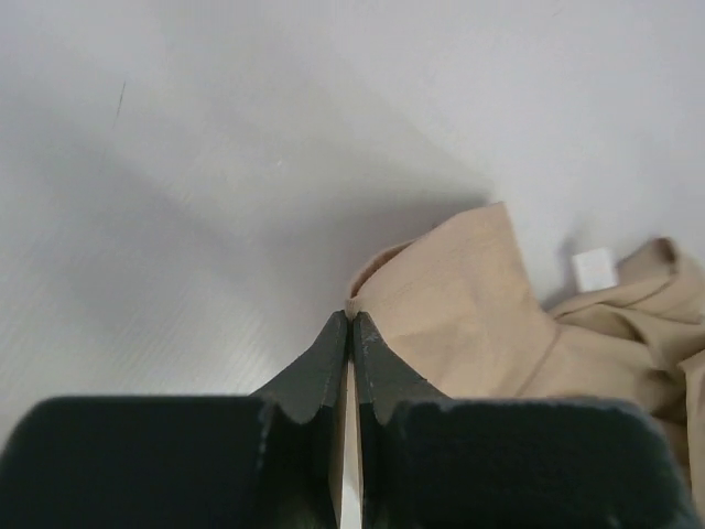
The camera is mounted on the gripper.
Q1. For my depth test, please say which of the spot at pixel (x=240, y=135) and the spot at pixel (x=397, y=225) is the farther object.
A1. the spot at pixel (x=397, y=225)

Q2. How far is the spot at pixel (x=145, y=86) from me, looking through this camera? In cm, please. Roughly is fine.
A2. 20 centimetres

Q3. Check whether the distance from the camera to the spot at pixel (x=358, y=159) is below 10 centimetres. Return a boolean.
A3. false

Q4. How far is the spot at pixel (x=281, y=295) from me, looking through this camera? In cm, please. Roughly is fine.
A4. 24 centimetres

Q5. What's the distance between the spot at pixel (x=281, y=295) and the spot at pixel (x=240, y=135)? In cm, please. Roughly is fine.
A5. 9 centimetres

Q6. how far away is the spot at pixel (x=489, y=373) from the camera in this shot
In cm, please. Roughly is fine.
A6. 26 centimetres

Q7. The spot at pixel (x=582, y=55): less than 50 centimetres from camera? Return a boolean.
A7. true

